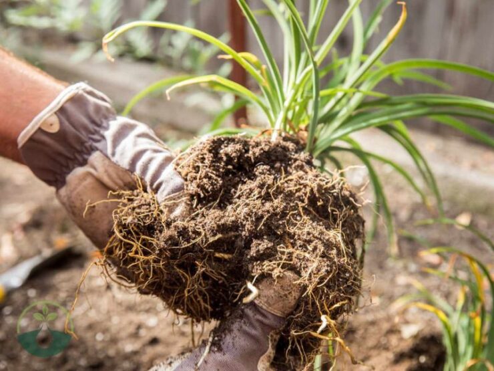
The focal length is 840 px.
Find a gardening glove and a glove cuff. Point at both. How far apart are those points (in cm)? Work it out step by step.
Gardening glove: pixel (95, 156), depth ≈ 75.0 cm
Glove cuff: pixel (65, 134), depth ≈ 74.9 cm
Gap across the image ≈ 3.3 cm
Depth gap = 75.0 - 74.9 = 0.1 cm
Distance = sqrt(gap across the image^2 + depth gap^2) = sqrt(3.3^2 + 0.1^2) = 3.3 cm
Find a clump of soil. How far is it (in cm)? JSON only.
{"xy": [246, 236], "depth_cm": 70.2}
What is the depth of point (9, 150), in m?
0.771
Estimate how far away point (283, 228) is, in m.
0.702
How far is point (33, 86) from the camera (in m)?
0.763
